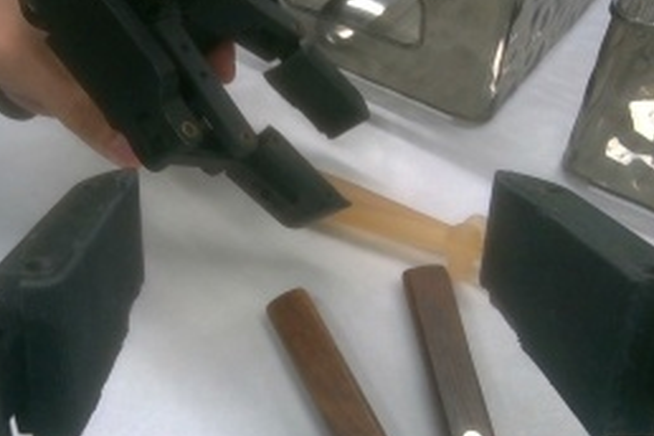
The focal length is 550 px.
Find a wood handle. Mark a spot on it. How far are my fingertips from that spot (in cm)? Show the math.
Where the fingertips would meet: at (306, 199), depth ≈ 11.2 cm
Wood handle: at (358, 434), depth ≈ 16.2 cm
Ahead = object depth − fingertip depth = 16.2 − 11.2 = 5.0 cm
Right of the fingertips ≈ 1.9 cm
Down from the fingertips ≈ 7.3 cm
Total distance = √(ahead² + right² + down²) = √(5.0² + 1.9² + 7.3²) = 9.0 cm
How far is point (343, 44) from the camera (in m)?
0.281
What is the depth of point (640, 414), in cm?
7.1
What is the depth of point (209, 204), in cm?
24.6
